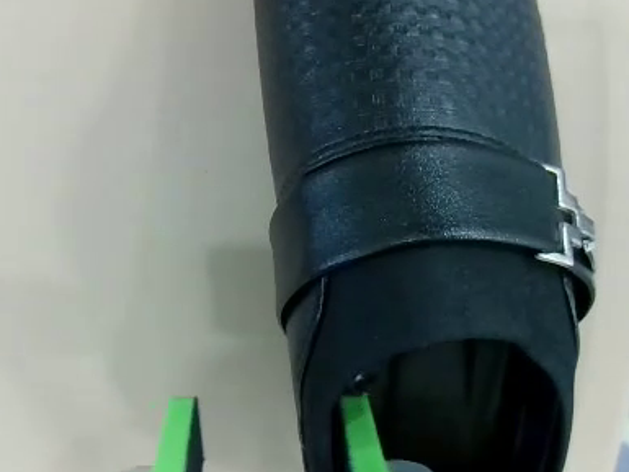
what depth is the small silver buckle at <566, 222> at
Measure in metres.

0.126 m

Which of the surface at <36, 471> or the surface at <149, 69> is the shorter distance from the camera?

The surface at <149, 69>

Depth to the surface at <53, 397>, please. Measure in metres.

0.218 m

Give an estimate of the distance between the surface at <40, 203> and the small silver buckle at <566, 222>. Measure in metres.

0.168 m

Ranking the surface at <535, 38> and the surface at <44, 80> by distance from the camera, which comes out farther?

The surface at <44, 80>

For this image, determine the depth of the surface at <85, 379>. Measure in metres.

0.216 m

